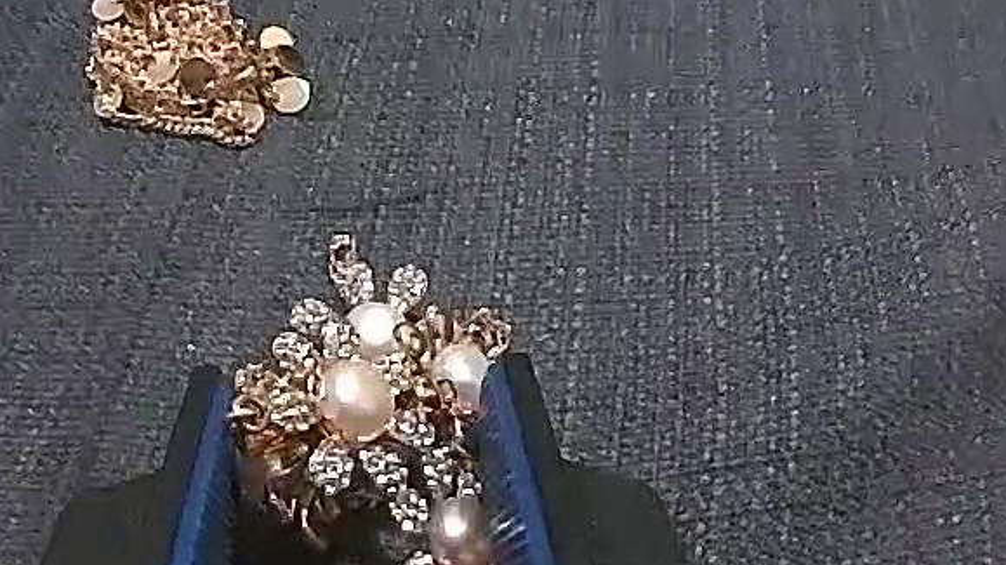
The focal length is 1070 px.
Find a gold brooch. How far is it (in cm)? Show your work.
Location: (178, 63)
Endpoints: (90, 36), (305, 79)
Apparent size = √((305 − 90)² + (79 − 36)²) = 219 px
Real size ≈ 3.9 cm
Depth = focal length × real size ÷ apparent size = 1070 × 3.9 ÷ 219 = 19.1 cm
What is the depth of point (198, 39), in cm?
17.9
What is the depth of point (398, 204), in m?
0.162
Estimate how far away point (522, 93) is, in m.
0.176
